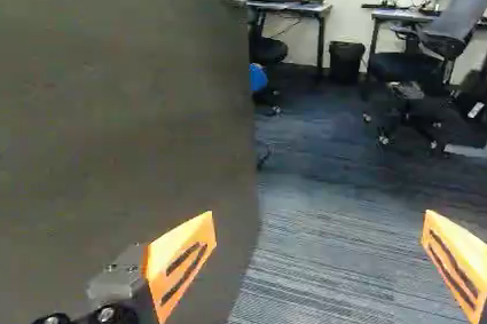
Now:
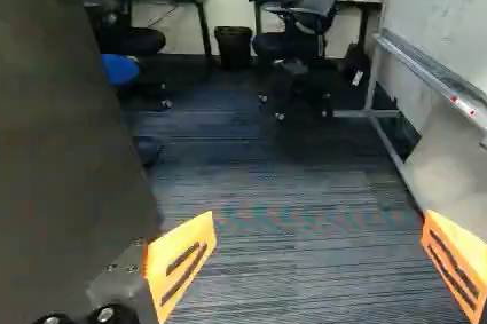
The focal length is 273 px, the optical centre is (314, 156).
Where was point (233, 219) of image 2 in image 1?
[327, 245]
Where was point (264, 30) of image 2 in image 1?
[378, 48]
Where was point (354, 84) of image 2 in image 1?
[471, 116]
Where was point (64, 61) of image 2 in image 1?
[227, 74]
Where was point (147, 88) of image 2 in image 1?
[262, 93]
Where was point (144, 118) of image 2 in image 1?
[255, 121]
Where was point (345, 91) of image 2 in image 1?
[461, 123]
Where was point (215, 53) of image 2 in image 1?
[326, 66]
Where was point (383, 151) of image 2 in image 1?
out of view
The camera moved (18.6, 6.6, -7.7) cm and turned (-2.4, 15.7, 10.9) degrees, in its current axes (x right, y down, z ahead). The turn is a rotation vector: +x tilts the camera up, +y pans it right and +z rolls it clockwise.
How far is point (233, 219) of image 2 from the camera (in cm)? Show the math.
In image 1: (327, 245)
Lens distortion: small
Corrected for the turn = (327, 245) rotated by (2.4, -15.7, -10.9) degrees = (268, 237)
Parallax in x = 268 − 233 = 35 px
Pixels from centre = 268 − 314 = -46 px
Depth = (focal length × move right − pixels from centre × move ahead) / parallax = (273 × 18.6 − (-46) × (-7.7)) / 35 = (5077.8 − 354.2) / 35 = 4723.6 / 35 = 135.0 cm
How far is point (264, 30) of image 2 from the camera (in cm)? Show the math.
In image 1: (378, 48)
Lens distortion: small
Corrected for the turn = (378, 48) rotated by (2.4, -15.7, -10.9) degrees = (280, 33)
Parallax in x = 280 − 264 = 16 px
Pixels from centre = 280 − 314 = -34 px
Depth = (focal length × move right − pixels from centre × move ahead) / parallax = (273 × 18.6 − (-34) × (-7.7)) / 16 = (5077.8 − 261.8) / 16 = 4816 / 16 = 301.0 cm
